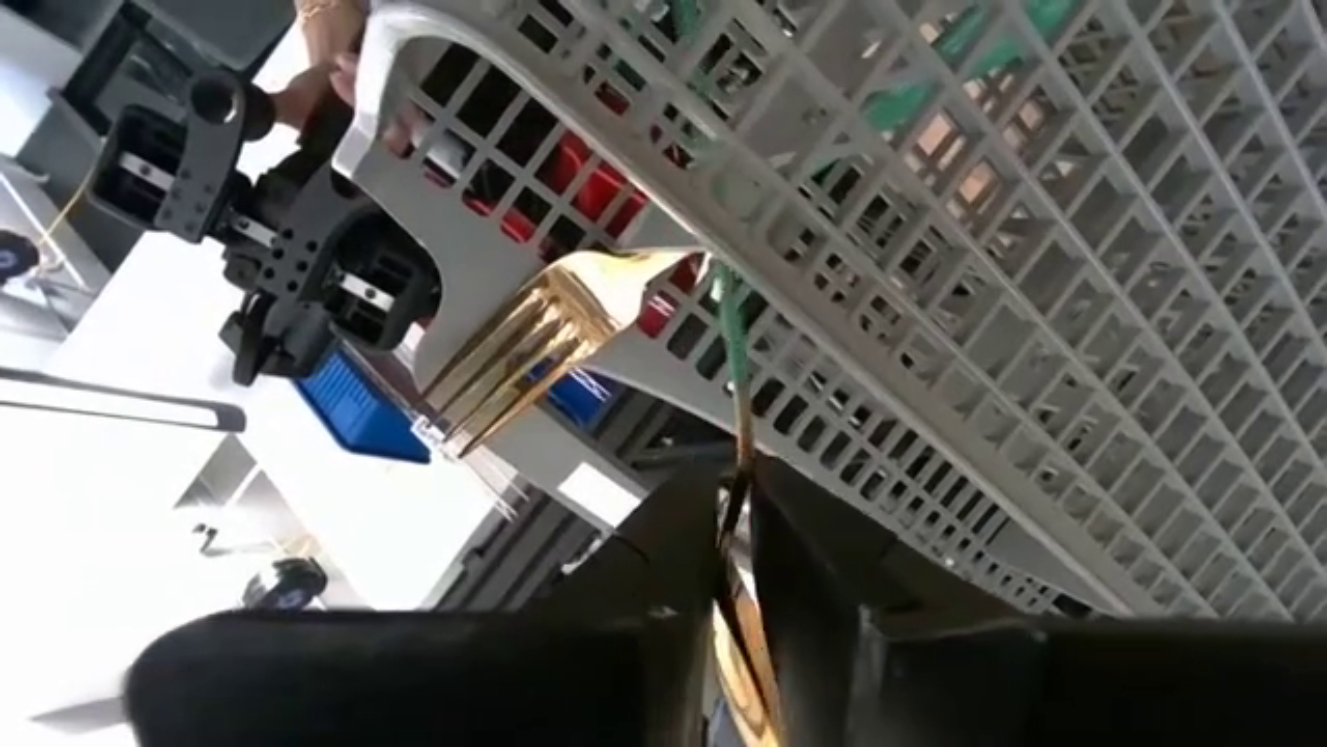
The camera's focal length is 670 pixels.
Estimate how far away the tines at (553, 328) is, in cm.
16.9
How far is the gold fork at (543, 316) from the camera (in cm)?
16.9
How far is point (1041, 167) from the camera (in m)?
0.12
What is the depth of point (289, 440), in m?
2.90
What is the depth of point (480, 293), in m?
0.17
